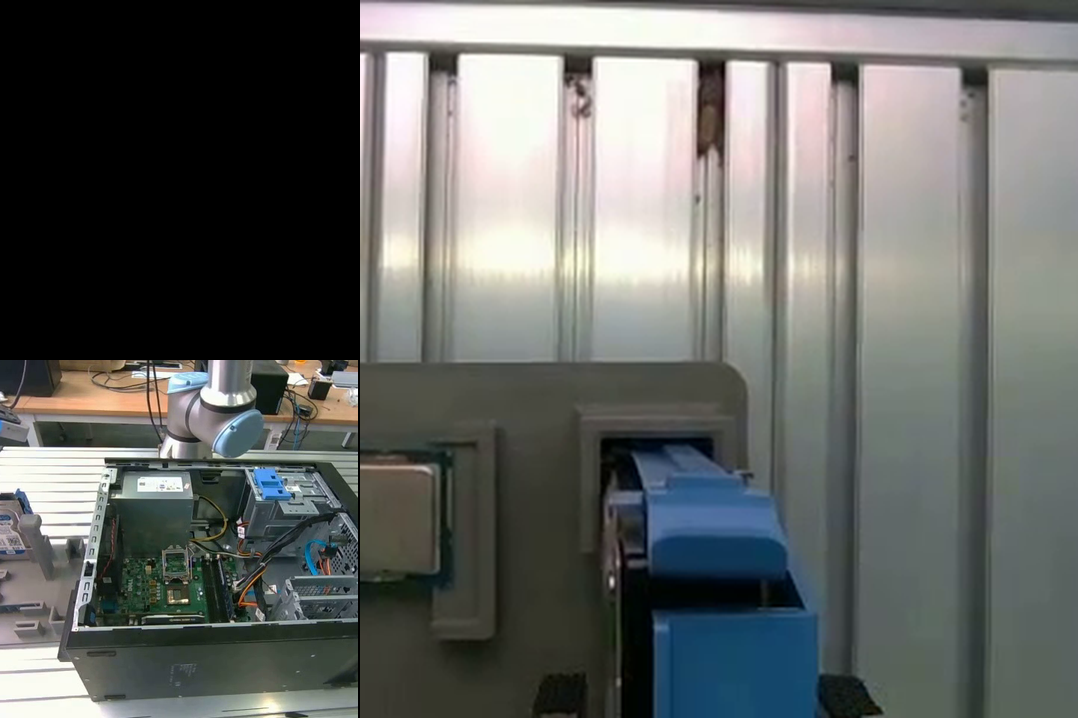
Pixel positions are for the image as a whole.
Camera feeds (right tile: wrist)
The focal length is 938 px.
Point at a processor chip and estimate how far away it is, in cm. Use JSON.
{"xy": [380, 516], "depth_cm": 25.1}
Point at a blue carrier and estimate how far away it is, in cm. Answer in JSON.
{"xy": [726, 700], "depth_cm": 11.5}
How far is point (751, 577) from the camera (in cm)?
11.8
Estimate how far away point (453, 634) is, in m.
0.253
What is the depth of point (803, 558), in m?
0.276
